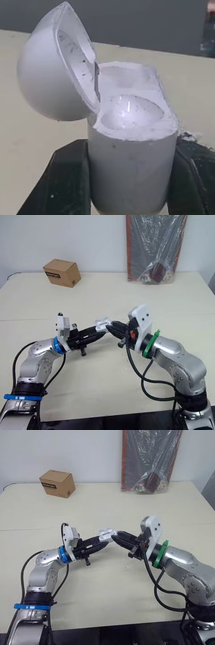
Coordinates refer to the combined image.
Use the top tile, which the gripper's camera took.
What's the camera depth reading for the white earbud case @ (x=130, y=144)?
75 millimeters.
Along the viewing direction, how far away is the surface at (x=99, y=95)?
87 millimeters.
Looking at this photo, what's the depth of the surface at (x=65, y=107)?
84 millimeters.
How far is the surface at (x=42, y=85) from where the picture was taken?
80 millimeters.
